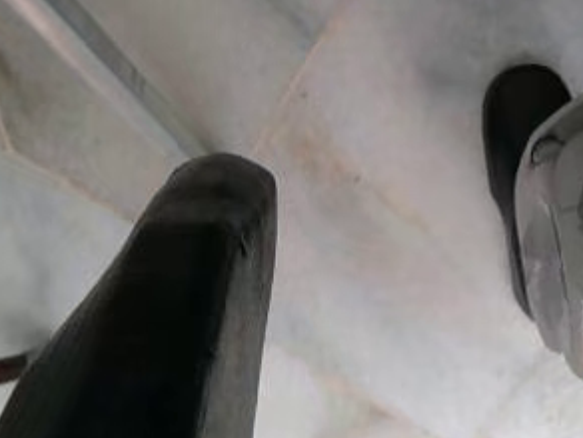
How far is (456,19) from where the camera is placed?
585 millimetres

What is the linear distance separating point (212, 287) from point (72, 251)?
0.635 meters

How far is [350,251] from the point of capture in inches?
25.04

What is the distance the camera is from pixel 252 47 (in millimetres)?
620

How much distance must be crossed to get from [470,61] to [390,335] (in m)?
0.221

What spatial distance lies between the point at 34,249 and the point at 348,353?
0.878 ft

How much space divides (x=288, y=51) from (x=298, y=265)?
16.6 centimetres

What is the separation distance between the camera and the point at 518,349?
0.623m

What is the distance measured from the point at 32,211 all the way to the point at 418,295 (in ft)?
1.039

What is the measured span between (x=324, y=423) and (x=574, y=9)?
14.77 inches

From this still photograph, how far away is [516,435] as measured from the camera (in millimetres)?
637

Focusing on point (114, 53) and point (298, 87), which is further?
point (298, 87)

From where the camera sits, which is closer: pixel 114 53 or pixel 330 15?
pixel 114 53

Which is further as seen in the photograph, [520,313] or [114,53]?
[520,313]

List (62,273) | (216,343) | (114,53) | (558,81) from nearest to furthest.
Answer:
(216,343) < (114,53) < (558,81) < (62,273)

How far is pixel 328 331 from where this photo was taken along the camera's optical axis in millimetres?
653

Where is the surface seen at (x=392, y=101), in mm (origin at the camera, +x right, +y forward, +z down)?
(77, 607, -89)

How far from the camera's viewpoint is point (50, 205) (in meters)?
0.678

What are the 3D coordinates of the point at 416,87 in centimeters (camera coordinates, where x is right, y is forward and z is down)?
(9.4, 60.1, -9.9)

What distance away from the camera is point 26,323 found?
703mm

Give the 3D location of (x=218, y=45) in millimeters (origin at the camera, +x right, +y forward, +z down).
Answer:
(-55, 625, -133)

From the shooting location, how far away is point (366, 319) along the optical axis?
2.113 ft

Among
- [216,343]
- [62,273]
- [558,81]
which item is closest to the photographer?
[216,343]
